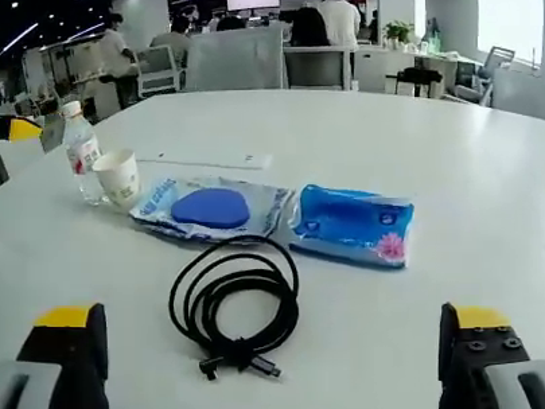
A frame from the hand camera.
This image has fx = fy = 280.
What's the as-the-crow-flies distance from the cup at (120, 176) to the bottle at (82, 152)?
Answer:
0.091 meters.
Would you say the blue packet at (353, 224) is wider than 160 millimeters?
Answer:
No.
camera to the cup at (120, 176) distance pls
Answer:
0.390 meters.
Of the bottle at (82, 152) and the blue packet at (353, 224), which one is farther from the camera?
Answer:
The bottle.
